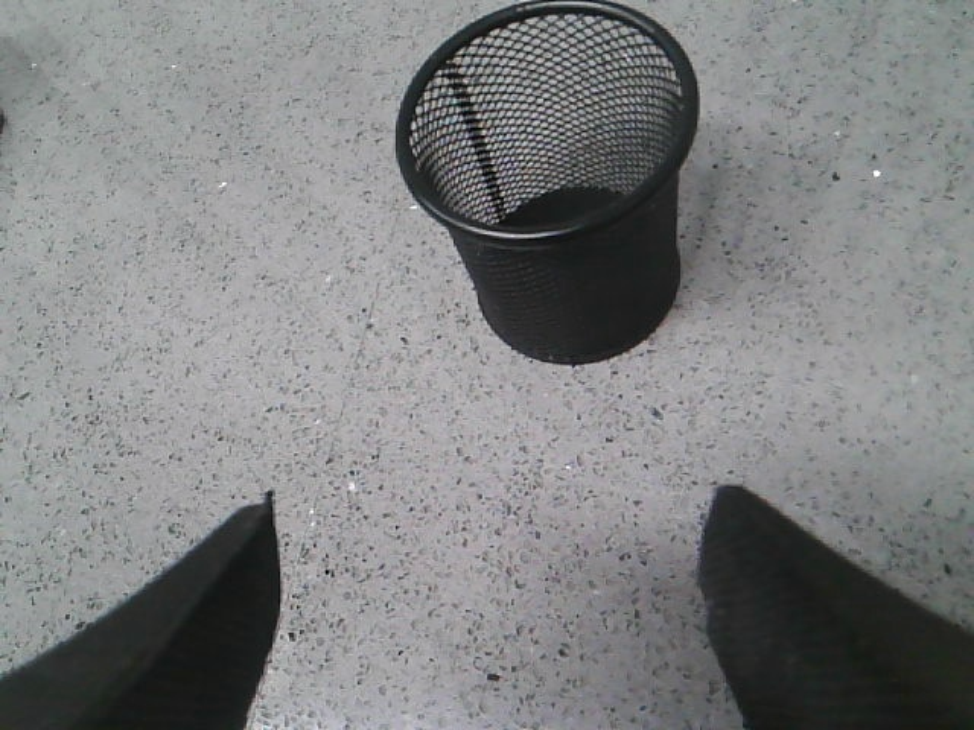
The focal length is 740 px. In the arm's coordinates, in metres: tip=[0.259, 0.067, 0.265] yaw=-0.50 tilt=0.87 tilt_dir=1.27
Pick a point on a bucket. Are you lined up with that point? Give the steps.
Bucket: at (557, 181)
Spot straight below the gripper: (602, 651)
Offset right in the image ≈ 0.002 m
Offset up in the image ≈ 0.179 m
Image right, in the arm's axes = (cos(yaw), sin(yaw)) = (cos(-0.50), sin(-0.50)) = (0.878, -0.479)
Image up, in the arm's axes = (-sin(yaw), cos(yaw)) = (0.479, 0.878)
Move = offset right × image right + offset up × image up = 0.002 × (0.878, -0.479) + 0.179 × (0.479, 0.878) = (0.087, 0.156) m
New position = tip + move = (0.259, 0.067) + (0.087, 0.156) = (0.346, 0.223) m
Length of the move = √(0.087² + 0.156²) = 0.179 m
Lined up (within 0.02 m)? 0.179 ≥ 0.02, so no
